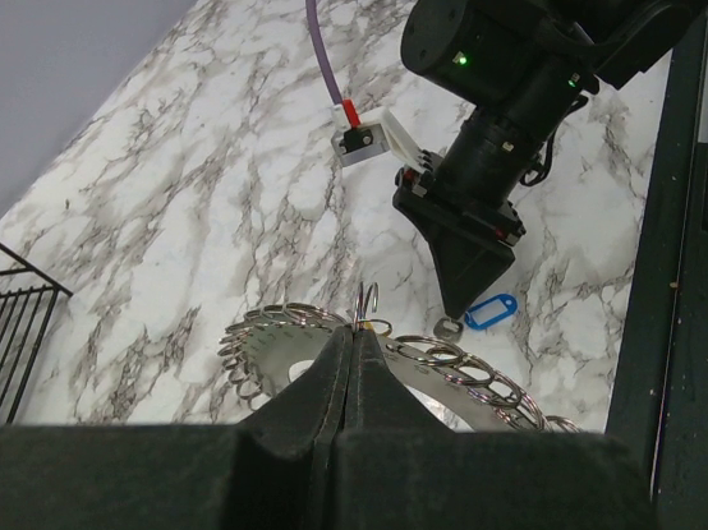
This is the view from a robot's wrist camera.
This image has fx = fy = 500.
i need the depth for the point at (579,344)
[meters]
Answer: Maybe 0.401 m.
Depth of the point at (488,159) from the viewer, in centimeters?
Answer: Looks like 33.8 cm.
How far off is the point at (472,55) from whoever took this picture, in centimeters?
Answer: 28.8 cm, roughly.
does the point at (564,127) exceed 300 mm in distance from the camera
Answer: Yes.
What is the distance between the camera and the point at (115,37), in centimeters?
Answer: Estimated at 73.0 cm.
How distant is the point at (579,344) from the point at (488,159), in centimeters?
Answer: ~17.7 cm
